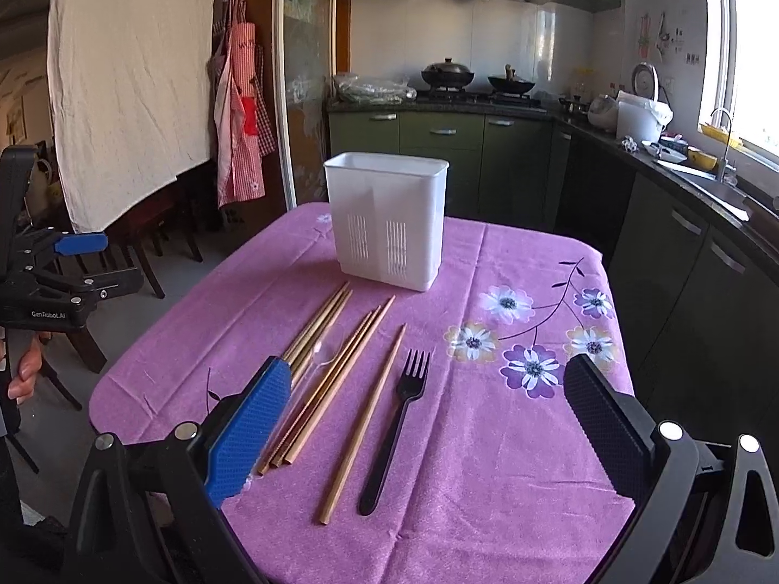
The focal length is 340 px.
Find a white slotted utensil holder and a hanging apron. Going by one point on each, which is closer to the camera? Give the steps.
White slotted utensil holder: at (389, 217), depth ≈ 38.4 cm
Hanging apron: at (241, 117), depth ≈ 109.4 cm
Compare the depths: 38.4 < 109.4
Closer to the camera: white slotted utensil holder
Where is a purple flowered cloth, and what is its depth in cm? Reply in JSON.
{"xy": [502, 443], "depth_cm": 25.7}
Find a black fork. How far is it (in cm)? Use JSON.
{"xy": [396, 421], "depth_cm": 27.4}
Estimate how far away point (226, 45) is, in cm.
96.5
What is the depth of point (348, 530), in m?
0.19
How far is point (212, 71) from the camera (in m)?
1.01
